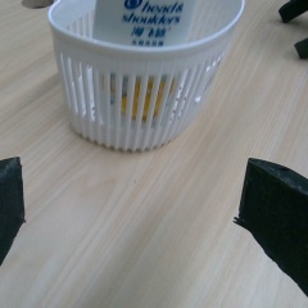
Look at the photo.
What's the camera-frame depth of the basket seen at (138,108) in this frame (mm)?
About 199 mm.
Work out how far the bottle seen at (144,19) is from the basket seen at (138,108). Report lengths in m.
About 0.062 m.
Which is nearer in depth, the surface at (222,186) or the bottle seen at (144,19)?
The bottle seen at (144,19) is nearer the lens.
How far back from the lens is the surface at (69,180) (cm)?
Maybe 21.4 cm.
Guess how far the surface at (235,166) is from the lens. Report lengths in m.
It's about 0.250 m away.
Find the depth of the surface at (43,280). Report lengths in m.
Its depth is about 0.166 m.
